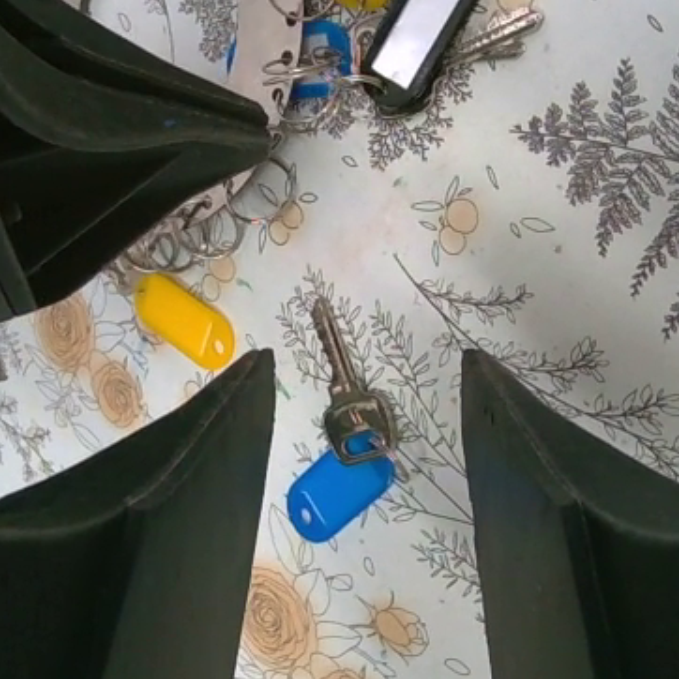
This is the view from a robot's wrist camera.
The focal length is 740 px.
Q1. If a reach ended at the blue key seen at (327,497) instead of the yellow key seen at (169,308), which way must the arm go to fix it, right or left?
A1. Left

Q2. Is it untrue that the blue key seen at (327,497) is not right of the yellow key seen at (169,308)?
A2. Yes

